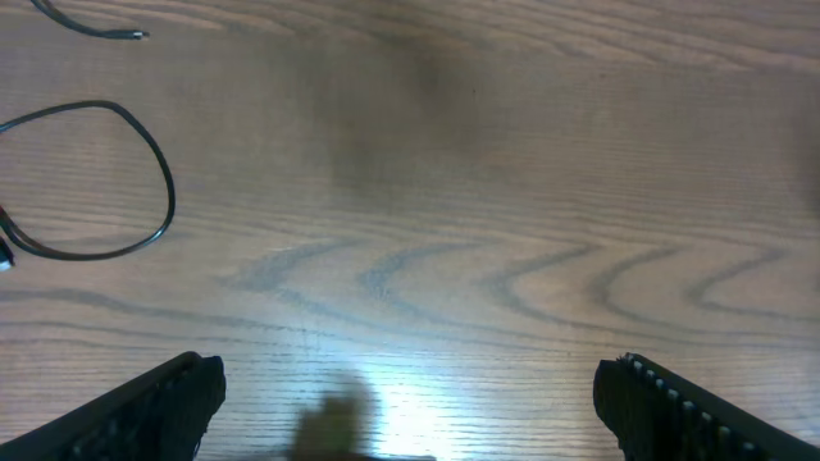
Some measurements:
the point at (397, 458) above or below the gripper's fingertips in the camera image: below
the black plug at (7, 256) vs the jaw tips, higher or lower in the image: higher
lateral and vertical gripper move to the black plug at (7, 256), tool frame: left: 32.4 centimeters and down: 9.1 centimeters
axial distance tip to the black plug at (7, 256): 21.5 centimeters
